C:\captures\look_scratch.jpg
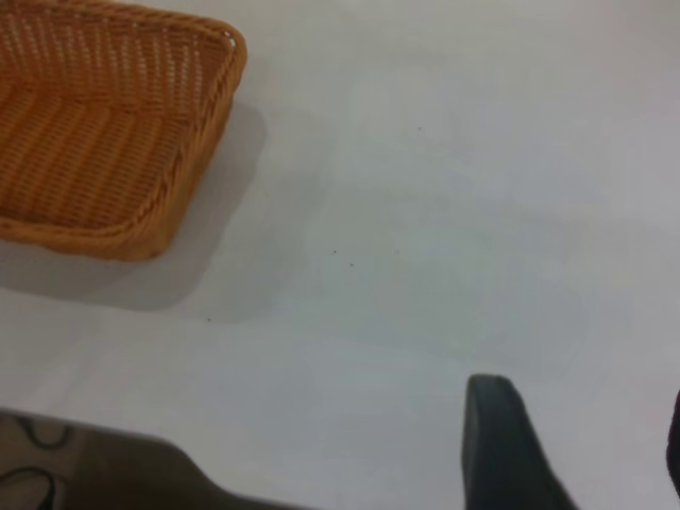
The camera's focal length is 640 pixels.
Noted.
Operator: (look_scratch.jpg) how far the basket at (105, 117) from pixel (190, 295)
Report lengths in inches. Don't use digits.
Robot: Seven inches.
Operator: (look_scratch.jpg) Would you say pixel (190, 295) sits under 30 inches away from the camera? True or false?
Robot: True.
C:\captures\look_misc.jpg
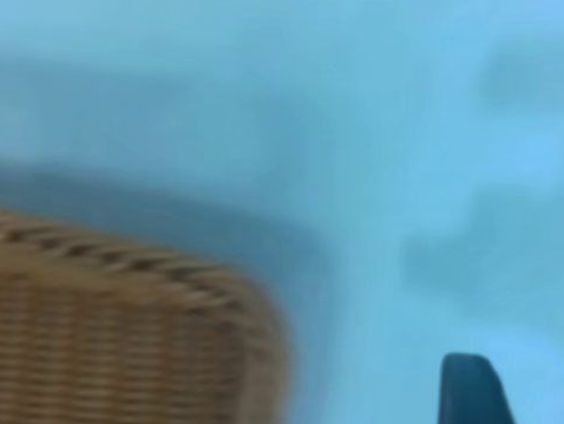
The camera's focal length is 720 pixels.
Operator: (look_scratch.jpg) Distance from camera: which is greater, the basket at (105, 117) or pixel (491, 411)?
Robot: The basket at (105, 117).
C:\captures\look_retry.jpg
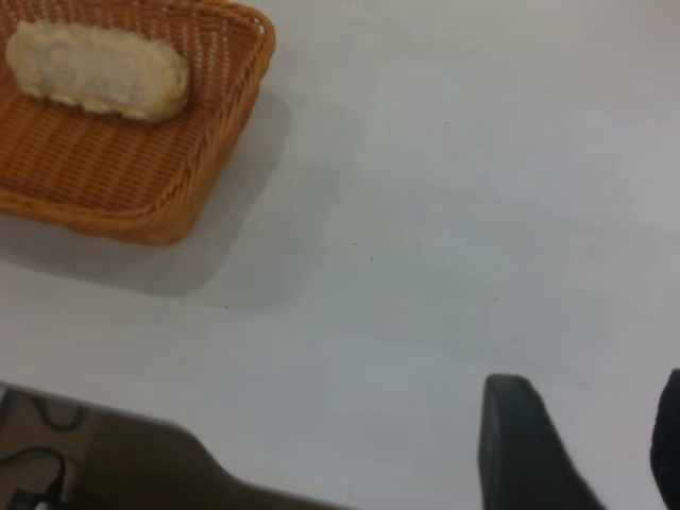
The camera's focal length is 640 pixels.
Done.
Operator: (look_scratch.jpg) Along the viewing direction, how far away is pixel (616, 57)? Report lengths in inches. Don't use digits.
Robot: Twenty-two inches.
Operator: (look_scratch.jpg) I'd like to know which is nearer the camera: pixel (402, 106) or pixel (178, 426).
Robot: Pixel (178, 426).
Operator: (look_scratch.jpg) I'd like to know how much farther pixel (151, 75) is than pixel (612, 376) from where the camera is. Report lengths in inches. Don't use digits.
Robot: Three inches.
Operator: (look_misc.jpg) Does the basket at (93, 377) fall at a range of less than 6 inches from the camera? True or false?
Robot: False.
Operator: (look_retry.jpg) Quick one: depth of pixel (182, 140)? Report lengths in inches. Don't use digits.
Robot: Twenty inches.
